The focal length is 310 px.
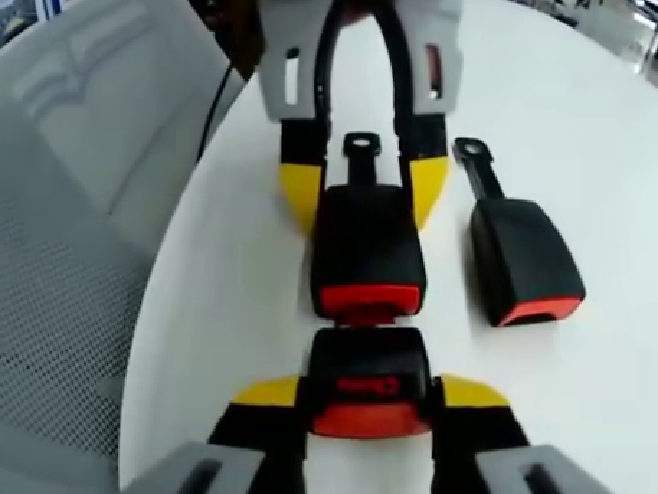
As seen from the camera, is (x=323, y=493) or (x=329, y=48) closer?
(x=323, y=493)

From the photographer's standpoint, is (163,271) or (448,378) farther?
(163,271)

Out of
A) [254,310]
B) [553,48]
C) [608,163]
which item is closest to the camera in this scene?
[254,310]

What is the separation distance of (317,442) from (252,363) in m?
0.05

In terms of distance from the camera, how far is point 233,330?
14.7 centimetres

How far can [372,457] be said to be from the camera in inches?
4.21

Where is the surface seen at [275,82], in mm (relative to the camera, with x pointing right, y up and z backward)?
(-26, 74, -123)

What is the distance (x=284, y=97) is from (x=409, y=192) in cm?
8.0

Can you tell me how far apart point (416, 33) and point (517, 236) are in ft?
0.36

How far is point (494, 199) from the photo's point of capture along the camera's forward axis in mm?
155

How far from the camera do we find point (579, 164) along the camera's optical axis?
203 mm

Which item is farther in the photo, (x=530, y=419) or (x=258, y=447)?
(x=530, y=419)

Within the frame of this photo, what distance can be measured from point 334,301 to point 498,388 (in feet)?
0.29

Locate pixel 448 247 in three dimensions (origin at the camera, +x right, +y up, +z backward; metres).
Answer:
(0.068, 0.000, -0.165)

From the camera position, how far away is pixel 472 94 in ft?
0.90

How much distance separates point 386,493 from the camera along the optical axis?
0.316ft

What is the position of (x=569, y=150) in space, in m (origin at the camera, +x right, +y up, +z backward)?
(0.230, 0.095, -0.216)

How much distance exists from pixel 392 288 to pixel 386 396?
0.143 feet

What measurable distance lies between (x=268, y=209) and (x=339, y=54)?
289 mm

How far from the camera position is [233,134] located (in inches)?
9.76

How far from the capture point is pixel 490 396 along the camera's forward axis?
8.0 cm

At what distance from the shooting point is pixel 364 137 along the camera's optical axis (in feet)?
0.73

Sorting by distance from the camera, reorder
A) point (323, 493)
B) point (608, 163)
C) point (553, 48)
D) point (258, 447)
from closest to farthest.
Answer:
point (258, 447)
point (323, 493)
point (608, 163)
point (553, 48)
